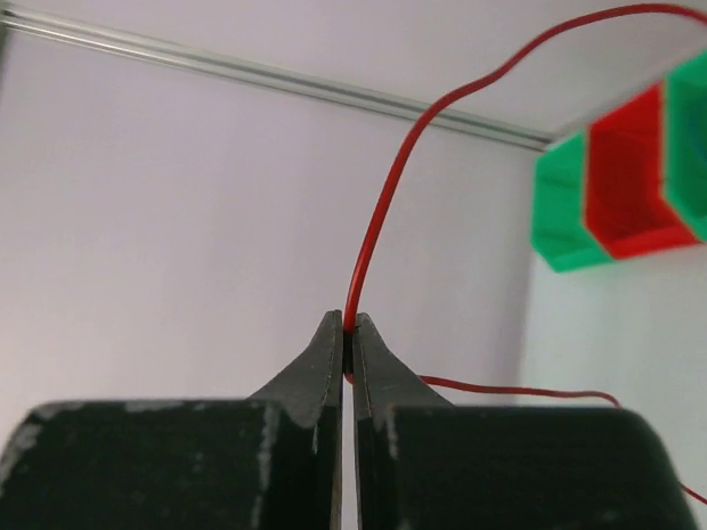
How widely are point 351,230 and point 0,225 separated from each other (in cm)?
55.2

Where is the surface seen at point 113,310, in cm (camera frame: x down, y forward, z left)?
(7.2, 70.2, 38.0)

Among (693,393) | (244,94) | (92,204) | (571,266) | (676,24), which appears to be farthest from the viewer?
(244,94)

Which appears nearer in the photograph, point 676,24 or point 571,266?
point 676,24

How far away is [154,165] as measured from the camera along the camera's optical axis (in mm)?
730

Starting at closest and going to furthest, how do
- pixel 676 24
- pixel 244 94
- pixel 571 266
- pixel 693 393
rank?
pixel 693 393
pixel 676 24
pixel 571 266
pixel 244 94

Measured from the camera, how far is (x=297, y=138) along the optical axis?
782 mm

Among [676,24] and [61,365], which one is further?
[61,365]

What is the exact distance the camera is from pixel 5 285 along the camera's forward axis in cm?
67.4

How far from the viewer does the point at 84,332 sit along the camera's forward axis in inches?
27.23

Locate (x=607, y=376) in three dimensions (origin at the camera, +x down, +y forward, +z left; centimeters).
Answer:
(14.9, 58.6, -33.8)

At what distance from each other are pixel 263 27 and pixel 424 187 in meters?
0.375

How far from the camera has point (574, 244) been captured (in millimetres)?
689

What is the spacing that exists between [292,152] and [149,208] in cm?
25.4

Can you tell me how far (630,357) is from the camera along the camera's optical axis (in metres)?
0.557

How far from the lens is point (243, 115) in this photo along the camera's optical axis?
2.510 ft

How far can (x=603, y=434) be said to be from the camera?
0.105 feet

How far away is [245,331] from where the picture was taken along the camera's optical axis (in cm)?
74.2

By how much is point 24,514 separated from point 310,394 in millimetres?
52

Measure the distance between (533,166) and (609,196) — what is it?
32.0 centimetres

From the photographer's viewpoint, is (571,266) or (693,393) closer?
(693,393)

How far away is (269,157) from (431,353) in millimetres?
450

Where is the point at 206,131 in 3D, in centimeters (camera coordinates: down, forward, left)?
(-22.5, 75.1, 24.7)
